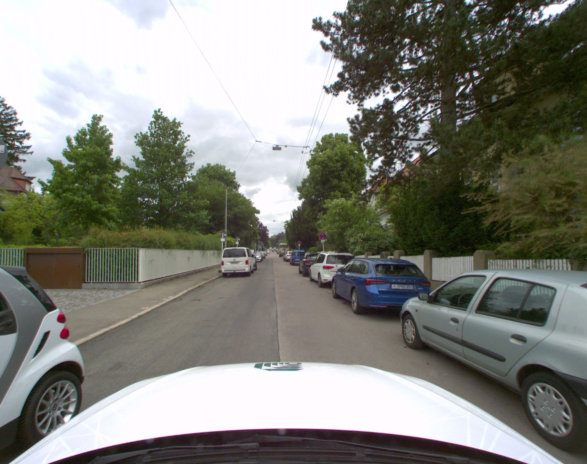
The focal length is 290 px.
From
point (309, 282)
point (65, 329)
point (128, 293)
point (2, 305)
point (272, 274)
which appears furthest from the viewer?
point (272, 274)

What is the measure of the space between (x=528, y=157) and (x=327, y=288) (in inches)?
327

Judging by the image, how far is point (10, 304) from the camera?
2.05 meters

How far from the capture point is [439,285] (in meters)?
4.43

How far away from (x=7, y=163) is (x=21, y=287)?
2.59 metres

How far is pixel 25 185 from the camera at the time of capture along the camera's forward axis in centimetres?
4228

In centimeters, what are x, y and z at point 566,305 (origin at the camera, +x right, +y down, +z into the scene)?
(228, 62, 257)

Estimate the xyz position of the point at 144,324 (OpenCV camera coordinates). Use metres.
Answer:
(-3.45, 2.11, 6.35)

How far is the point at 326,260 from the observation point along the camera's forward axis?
13.3 meters

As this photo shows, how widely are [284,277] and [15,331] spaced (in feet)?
53.4

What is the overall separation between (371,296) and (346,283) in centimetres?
178

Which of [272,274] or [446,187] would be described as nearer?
[446,187]

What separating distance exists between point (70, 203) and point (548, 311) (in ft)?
60.7

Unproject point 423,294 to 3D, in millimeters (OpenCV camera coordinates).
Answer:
(1932, 939, 4450)

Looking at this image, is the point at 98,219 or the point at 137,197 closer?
the point at 98,219

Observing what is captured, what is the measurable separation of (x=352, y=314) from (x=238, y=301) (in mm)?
3722

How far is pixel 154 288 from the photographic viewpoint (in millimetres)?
11871

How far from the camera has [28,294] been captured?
2.22 m

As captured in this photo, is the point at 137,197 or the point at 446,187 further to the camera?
the point at 137,197

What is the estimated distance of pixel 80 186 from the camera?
14095 millimetres

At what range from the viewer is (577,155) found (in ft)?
21.0

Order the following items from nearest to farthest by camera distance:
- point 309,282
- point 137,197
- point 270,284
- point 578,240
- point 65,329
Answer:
point 65,329
point 578,240
point 270,284
point 309,282
point 137,197

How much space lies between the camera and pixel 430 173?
8690mm
